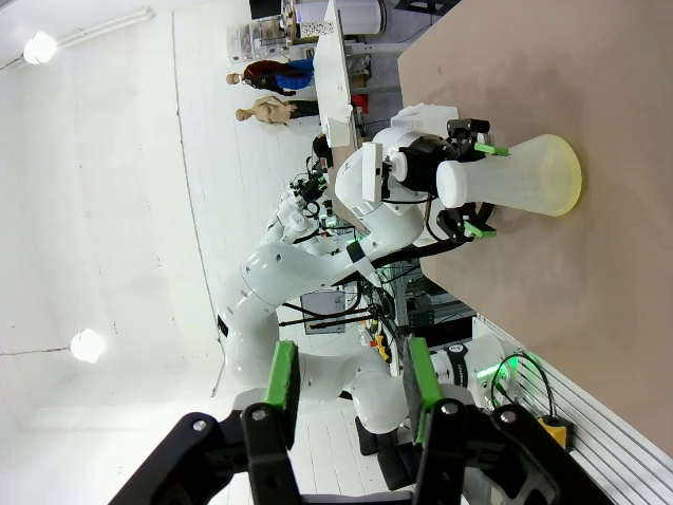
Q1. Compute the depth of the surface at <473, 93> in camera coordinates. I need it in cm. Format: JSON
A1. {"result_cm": 60.3}

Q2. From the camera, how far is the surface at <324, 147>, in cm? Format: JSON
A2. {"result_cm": 244.0}

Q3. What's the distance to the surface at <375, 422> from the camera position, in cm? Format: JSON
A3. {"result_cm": 76.2}

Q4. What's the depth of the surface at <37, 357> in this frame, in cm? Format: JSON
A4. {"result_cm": 437.3}

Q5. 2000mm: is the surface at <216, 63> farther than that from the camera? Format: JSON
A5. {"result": true}

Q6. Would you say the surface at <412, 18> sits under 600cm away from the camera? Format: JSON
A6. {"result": true}

